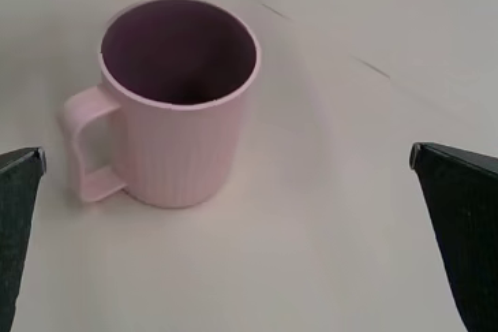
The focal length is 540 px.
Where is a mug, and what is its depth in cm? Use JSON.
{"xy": [180, 60], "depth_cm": 31.6}
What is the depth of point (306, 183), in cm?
33.4
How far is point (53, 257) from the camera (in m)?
0.285
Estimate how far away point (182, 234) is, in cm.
30.3
